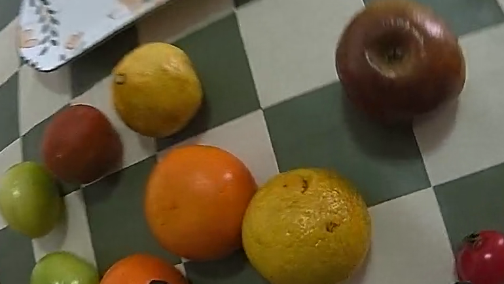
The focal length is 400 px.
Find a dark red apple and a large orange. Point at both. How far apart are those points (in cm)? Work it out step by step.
Dark red apple: at (397, 57), depth ≈ 17.3 cm
Large orange: at (201, 190), depth ≈ 19.9 cm
Gap in the image plane ≈ 11.2 cm
Depth gap = 19.9 − 17.3 = 2.6 cm
Straight-line distance = √(gap in the image plane² + depth gap²) = √(11.2² + 2.6²) = 11.5 cm
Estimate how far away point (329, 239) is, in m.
0.175
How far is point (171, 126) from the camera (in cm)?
23.1
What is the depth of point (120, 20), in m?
0.272
